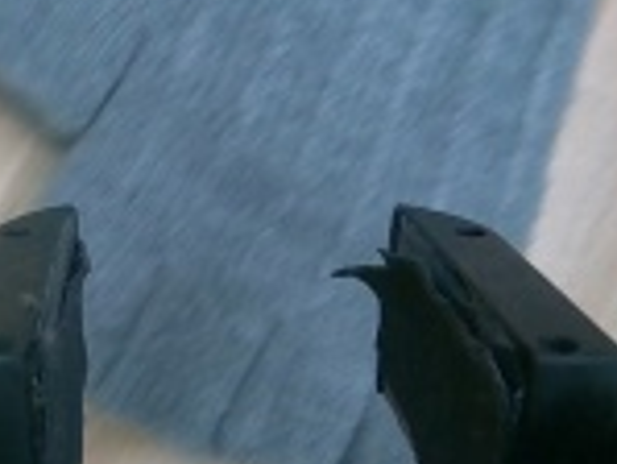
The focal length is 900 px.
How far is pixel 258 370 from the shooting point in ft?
0.533

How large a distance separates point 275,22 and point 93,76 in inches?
1.41

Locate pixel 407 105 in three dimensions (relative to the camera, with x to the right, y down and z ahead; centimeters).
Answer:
(1.8, -2.4, 17.8)

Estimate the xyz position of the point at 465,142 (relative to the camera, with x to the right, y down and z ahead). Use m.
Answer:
(0.030, -0.017, 0.183)

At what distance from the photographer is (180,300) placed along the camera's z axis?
0.158 meters

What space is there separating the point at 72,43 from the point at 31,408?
0.333 feet

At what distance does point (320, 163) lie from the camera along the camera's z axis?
0.560 feet

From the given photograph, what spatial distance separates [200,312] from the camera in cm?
15.9

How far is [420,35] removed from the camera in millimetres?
181

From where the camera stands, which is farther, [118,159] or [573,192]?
[573,192]

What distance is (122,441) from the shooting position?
0.515 ft

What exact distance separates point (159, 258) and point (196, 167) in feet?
0.060

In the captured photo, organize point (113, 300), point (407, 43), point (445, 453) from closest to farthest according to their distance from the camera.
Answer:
point (445, 453), point (113, 300), point (407, 43)

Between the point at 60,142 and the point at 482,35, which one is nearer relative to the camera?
the point at 60,142

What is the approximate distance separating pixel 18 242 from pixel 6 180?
0.060 m

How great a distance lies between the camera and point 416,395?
10.5 centimetres

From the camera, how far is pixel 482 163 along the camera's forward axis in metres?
0.184

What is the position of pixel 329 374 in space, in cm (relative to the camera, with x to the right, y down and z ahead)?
(0.3, 2.7, 16.7)

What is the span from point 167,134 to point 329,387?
0.181 ft

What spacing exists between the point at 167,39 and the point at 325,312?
58 mm

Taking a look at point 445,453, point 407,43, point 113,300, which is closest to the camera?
point 445,453

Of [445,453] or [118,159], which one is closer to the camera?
[445,453]

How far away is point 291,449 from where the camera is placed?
0.543 ft
